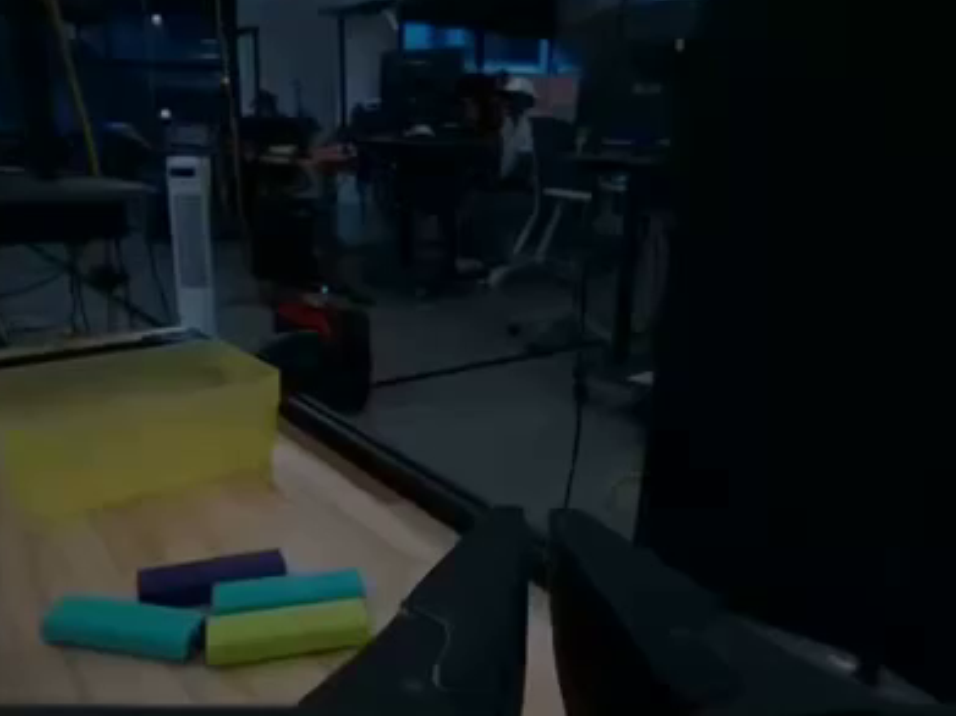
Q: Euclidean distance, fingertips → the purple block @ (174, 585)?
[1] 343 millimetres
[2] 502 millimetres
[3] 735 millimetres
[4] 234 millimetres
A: [1] 343 millimetres
